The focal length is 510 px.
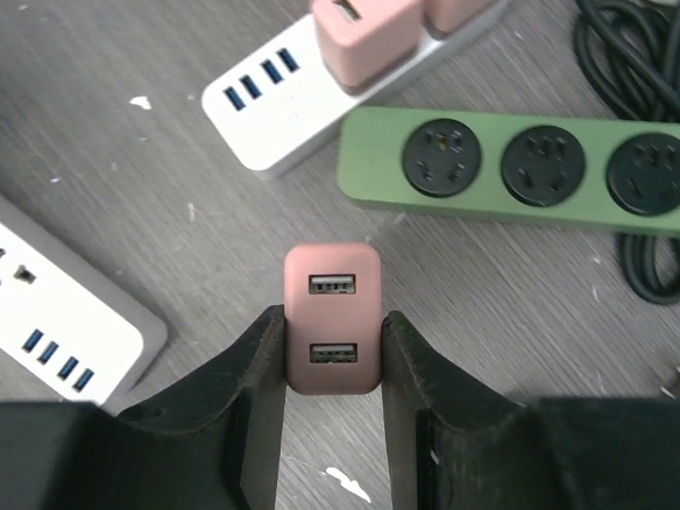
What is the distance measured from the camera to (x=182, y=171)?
27.0 cm

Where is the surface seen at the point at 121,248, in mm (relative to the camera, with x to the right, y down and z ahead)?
(-117, -3, 271)

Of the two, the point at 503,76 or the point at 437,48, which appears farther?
the point at 503,76

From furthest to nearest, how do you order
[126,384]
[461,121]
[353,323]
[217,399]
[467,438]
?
[126,384], [461,121], [353,323], [217,399], [467,438]

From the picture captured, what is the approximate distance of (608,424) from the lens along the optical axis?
0.032 m

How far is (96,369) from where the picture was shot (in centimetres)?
24.2

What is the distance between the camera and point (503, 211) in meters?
0.226

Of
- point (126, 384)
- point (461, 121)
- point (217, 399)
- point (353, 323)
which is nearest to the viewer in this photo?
point (217, 399)

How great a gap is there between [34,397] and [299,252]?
225 mm

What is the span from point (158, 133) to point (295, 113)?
83 mm

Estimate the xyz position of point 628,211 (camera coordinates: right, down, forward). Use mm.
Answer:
(125, -19, 216)

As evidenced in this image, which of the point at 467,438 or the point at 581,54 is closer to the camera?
the point at 467,438

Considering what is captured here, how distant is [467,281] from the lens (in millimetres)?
267

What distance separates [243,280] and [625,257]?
19.8 centimetres

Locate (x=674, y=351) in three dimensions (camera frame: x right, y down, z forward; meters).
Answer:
(0.178, 0.051, 0.265)

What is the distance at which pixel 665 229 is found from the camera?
0.216 metres

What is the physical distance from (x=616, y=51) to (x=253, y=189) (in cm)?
19.2

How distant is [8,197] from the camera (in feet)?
0.894

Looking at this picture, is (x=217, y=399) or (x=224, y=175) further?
(x=224, y=175)

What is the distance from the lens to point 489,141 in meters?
0.228

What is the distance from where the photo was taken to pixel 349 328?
130mm

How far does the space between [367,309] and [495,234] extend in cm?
15.7
